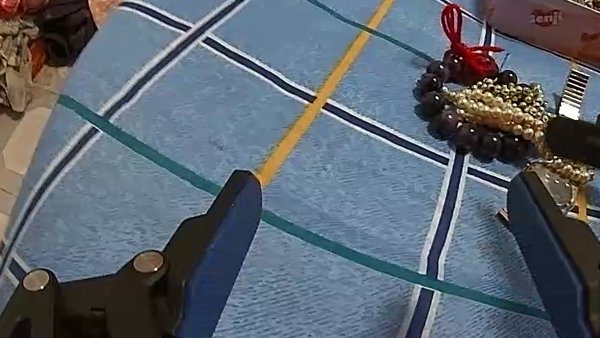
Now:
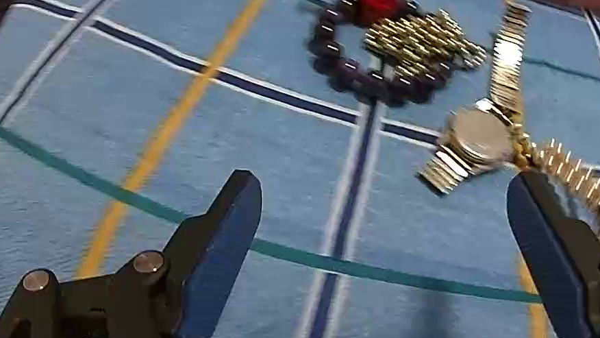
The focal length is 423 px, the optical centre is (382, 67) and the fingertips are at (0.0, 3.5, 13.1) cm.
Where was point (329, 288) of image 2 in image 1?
[425, 301]
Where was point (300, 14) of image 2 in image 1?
[398, 61]
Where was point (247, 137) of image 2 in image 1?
[354, 166]
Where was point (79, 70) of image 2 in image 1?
[190, 81]
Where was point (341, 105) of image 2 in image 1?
[436, 148]
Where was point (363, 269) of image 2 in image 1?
[453, 288]
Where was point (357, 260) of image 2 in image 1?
[448, 280]
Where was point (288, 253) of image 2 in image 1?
[391, 269]
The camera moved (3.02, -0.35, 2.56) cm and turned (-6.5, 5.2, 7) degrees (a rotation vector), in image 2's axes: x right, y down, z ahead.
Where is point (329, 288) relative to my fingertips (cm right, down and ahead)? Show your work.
Match in image 1: (425, 301)
Lens distortion: too large to triangulate
Depth by eye: about 12.8 cm
Right of the camera: about -1.8 cm
Down from the camera: about 7.5 cm
Offset = (right, down, depth) - fingertips = (-1.8, 7.5, 12.8) - (0.0, 3.5, 13.1) = (-1.8, 4.0, -0.3) cm
Between the fingers? no
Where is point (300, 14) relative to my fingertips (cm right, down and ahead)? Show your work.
Match in image 1: (398, 61)
Lens distortion: small
With the camera's turn undone = (398, 61) rotated by (6.5, -5.2, -7) degrees = (356, 13)
Disparity in x = 356 - 300 = 56 px
Pixels from centre = 356 - 382 = -26 px
Depth = (focal length * move right - pixels from centre * move ahead) / disparity = (423 * 3.02 - (-26) * 2.56) / 56 = (1277.46 - (-66.56)) / 56 = 1344.02 / 56 = 24.0 cm
Right of the camera = (x - centre x) * depth / focal length = (300 - 382) * 24.0 / 423 = -4.7 cm
Down from the camera = (y - centre y) * depth / focal length = (14 - 67) * 24.0 / 423 = -3.0 cm
Offset = (right, down, depth) - fingertips = (-4.7, -3.0, 24.0) - (0.0, 3.5, 13.1) = (-4.7, -6.5, 10.9) cm
Between the fingers? no
